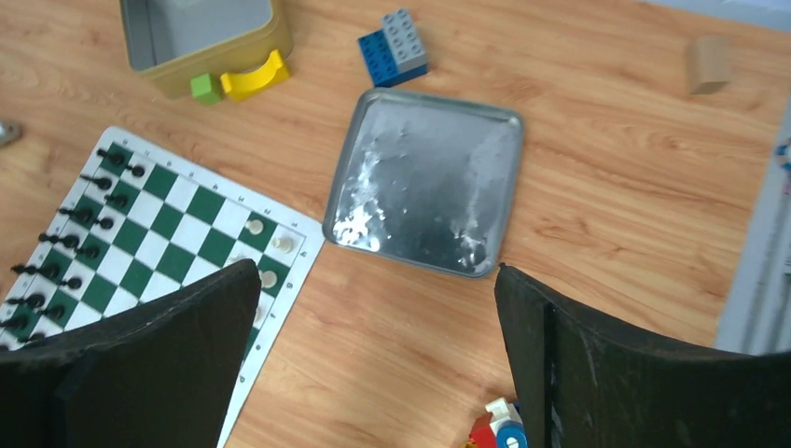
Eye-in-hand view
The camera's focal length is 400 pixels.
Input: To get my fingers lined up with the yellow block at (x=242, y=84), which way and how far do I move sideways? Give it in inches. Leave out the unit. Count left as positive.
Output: 6.9
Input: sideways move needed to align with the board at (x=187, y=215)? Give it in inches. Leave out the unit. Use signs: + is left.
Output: 9.3
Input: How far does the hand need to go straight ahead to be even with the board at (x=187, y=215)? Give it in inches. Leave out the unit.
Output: 8.8
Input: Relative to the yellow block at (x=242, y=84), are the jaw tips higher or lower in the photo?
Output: lower
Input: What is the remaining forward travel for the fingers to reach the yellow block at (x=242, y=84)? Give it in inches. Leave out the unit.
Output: 13.8
